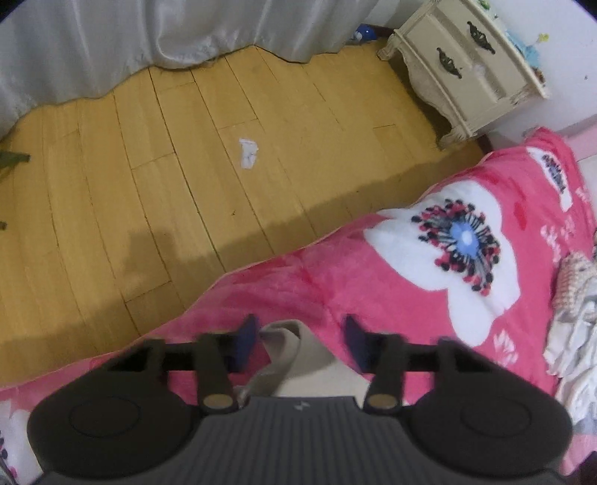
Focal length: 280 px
lens-to-surface at <456, 273> distance ... 24.3cm
viewer distance to the surface at <525, 366> ... 30.4cm
the surface at <269, 97> distance from viewpoint ... 73.0cm
